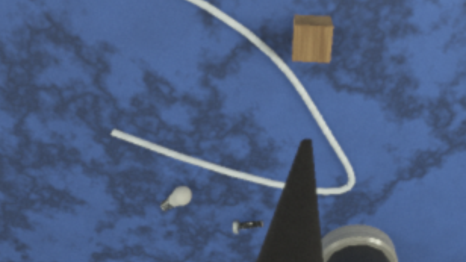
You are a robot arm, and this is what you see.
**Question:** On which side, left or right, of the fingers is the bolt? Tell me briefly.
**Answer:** Easy: left.

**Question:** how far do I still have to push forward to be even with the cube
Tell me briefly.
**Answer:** 210 millimeters along the approach axis.

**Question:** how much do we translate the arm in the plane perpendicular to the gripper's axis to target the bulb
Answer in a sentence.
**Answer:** Jog 147 millimeters to the left and 229 millimeters down.

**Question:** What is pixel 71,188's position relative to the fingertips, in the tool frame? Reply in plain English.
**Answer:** To get to pixel 71,188: 265 millimeters to the left, 234 millimeters down and 237 millimeters forward.

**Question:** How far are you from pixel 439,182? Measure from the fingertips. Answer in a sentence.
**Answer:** It measures 344 millimeters.

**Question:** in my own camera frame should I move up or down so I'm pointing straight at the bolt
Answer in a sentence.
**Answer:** I'd say down.

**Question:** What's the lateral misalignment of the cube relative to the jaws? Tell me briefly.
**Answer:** 15 millimeters to the left, more or less.

